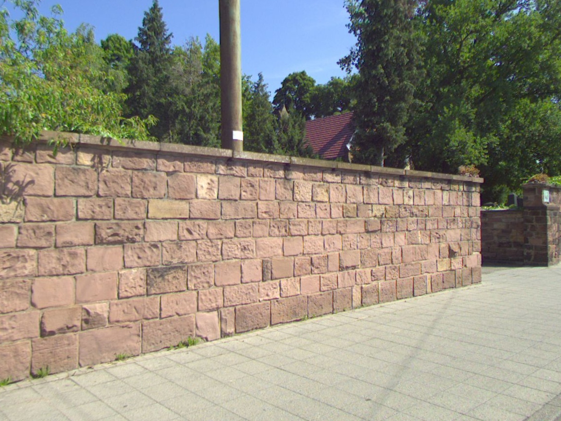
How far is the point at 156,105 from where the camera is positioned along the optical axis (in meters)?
25.7

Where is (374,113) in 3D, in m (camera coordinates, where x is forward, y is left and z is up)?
(18.49, -3.45, 3.47)

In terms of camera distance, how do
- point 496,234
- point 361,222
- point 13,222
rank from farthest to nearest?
point 496,234 → point 361,222 → point 13,222

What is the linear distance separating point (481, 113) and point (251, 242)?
26.0 metres

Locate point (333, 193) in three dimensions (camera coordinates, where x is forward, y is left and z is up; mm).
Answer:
(6522, -691, 217)

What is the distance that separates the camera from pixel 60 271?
12.8 ft

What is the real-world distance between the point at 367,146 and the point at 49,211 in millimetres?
15783

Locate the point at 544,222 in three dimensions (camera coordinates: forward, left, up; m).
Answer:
(13.19, -6.74, -0.28)

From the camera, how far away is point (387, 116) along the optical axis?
58.9 ft

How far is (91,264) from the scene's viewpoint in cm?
411

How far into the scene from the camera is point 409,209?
7871 millimetres

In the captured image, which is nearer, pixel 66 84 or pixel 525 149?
pixel 66 84

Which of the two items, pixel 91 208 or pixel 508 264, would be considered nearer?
pixel 91 208

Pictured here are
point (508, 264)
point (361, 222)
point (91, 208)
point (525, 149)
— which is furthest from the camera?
point (525, 149)

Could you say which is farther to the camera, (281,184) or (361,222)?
(361,222)

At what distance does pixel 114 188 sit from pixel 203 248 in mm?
1140

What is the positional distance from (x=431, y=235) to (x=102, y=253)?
583 centimetres

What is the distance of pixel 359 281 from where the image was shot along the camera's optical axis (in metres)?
6.86

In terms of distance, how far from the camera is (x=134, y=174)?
4.44 metres

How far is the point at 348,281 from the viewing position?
6.70 meters

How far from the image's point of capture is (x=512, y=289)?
8.94 m

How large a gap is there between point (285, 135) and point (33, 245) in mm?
26527

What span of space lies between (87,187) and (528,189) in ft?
40.6
